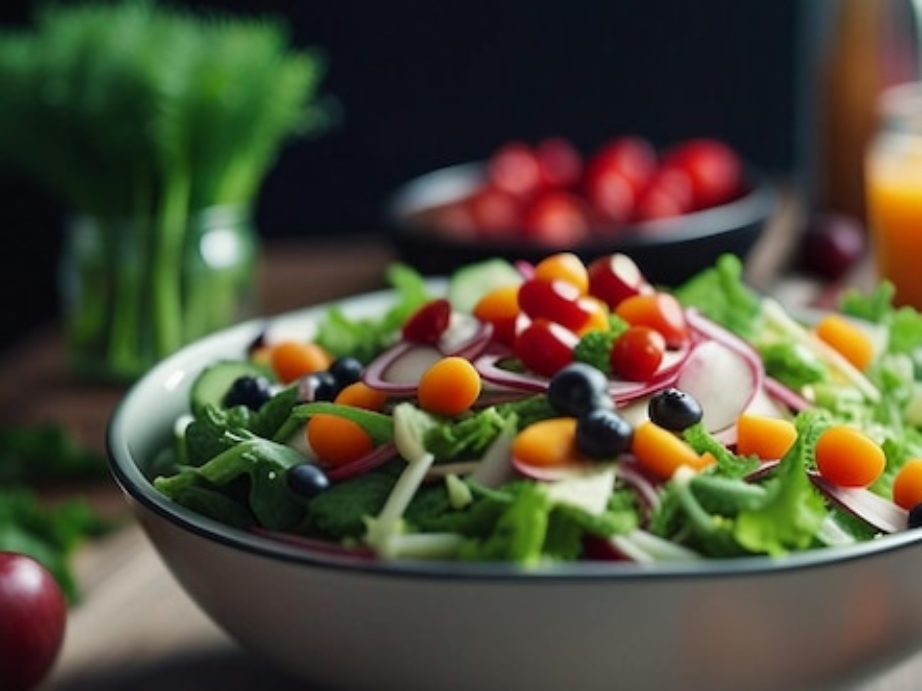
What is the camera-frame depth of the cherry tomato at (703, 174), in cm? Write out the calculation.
Edges: (661, 167), (742, 167)
Actual size across the view ≈ 4.1 cm
Apparent size = 742 − 661 = 81 px
Focal length ≈ 2780 px
Depth = focal length × actual size ÷ apparent size = 2780 × 4.1 ÷ 81 = 140.7 cm
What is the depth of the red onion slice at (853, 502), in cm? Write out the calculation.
Edges: (814, 471), (904, 530)
Actual size across the view ≈ 3.2 cm
Apparent size = √((904 − 814)² + (530 − 471)²) = 108 px
Depth = focal length × actual size ÷ apparent size = 2780 × 3.2 ÷ 108 = 82.4 cm
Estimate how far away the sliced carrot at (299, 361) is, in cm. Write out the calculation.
Edges: (267, 360), (331, 360)
Actual size across the view ≈ 2.1 cm
Apparent size = 331 − 267 = 64 px
Depth = focal length × actual size ÷ apparent size = 2780 × 2.1 ÷ 64 = 91.2 cm
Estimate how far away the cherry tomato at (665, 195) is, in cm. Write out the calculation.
Edges: (637, 206), (694, 206)
Actual size across the view ≈ 2.8 cm
Apparent size = 694 − 637 = 57 px
Depth = focal length × actual size ÷ apparent size = 2780 × 2.8 ÷ 57 = 136.6 cm
